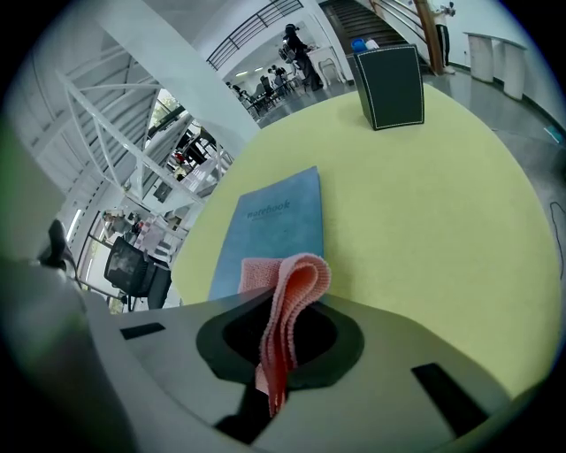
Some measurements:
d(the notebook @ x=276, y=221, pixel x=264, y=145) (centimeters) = 29.7
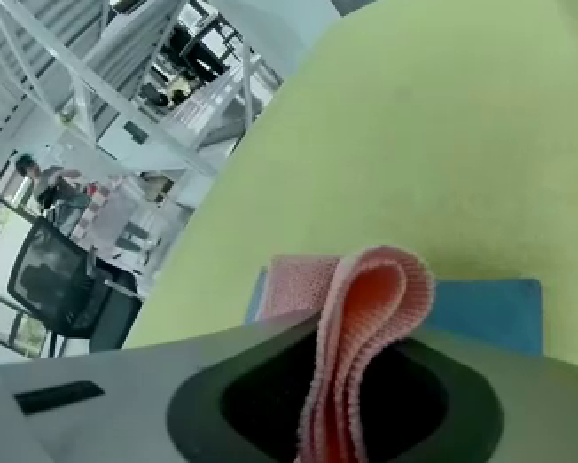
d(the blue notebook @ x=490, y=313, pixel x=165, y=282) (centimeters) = 31.2
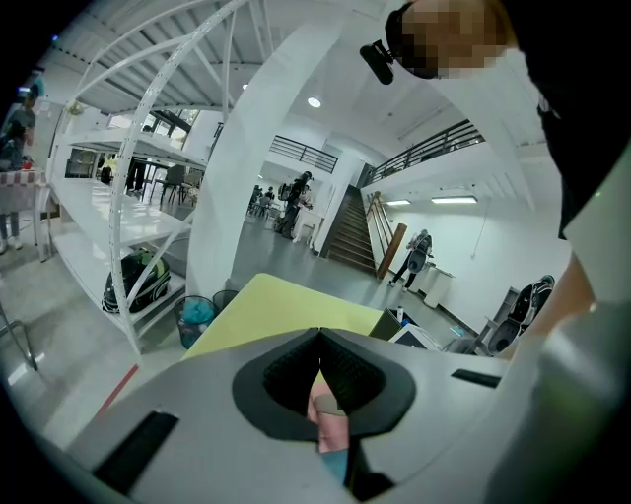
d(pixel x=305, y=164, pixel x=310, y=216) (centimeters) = 329.8
